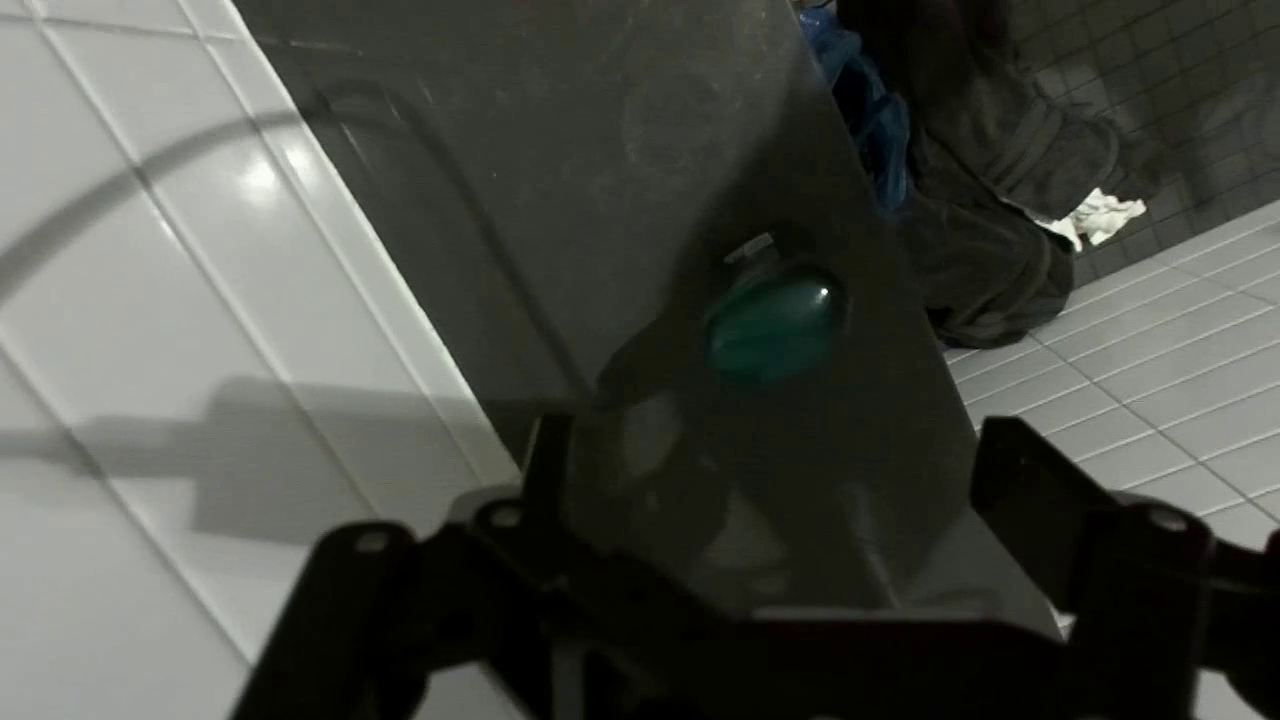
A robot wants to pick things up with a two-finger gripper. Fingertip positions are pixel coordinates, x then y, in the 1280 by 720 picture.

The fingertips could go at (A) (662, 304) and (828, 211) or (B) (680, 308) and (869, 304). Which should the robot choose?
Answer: B

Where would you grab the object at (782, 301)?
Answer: [[720, 385], [821, 242]]

